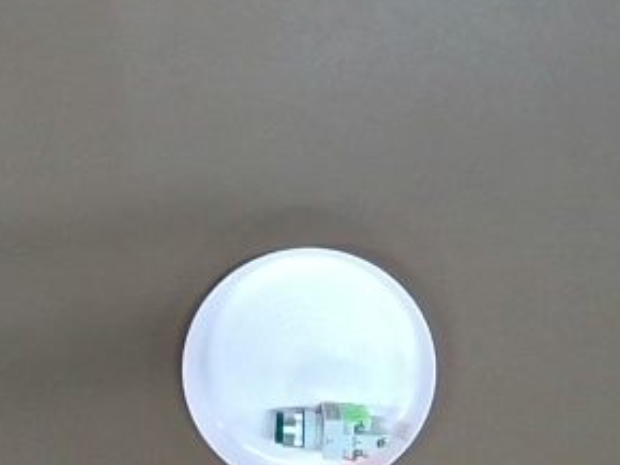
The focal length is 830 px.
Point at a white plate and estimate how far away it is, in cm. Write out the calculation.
Position in the image: (307, 324)
Edge pixels: (183, 370), (434, 370)
Size in pixels = 434 - 183 = 251 px
True size: about 18.3 cm
Depth = focal length * true size / size in pixels = 830 * 18.3 / 251 = 60.5 cm
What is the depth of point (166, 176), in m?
0.61
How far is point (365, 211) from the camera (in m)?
0.60
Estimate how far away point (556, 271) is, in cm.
60.5
